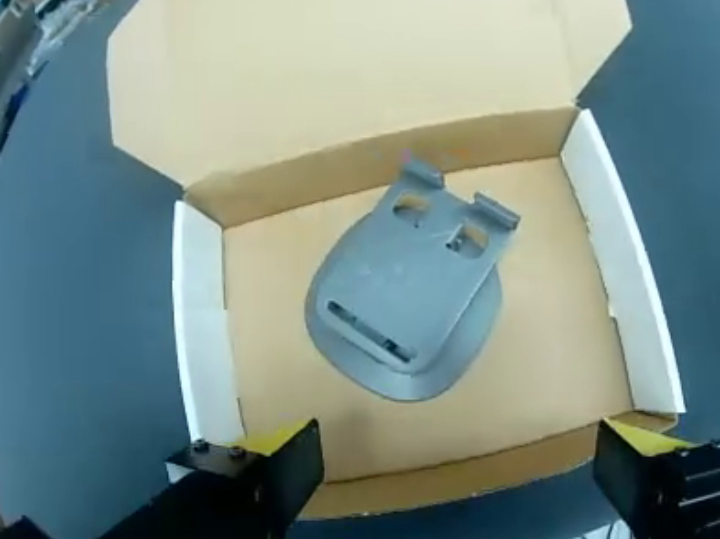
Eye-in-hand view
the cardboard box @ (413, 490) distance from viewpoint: 13.9 centimeters
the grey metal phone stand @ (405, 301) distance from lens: 16.8 centimeters
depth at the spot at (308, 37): 13.2 centimeters
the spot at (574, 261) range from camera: 16.8 centimeters
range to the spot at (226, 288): 20.7 centimeters
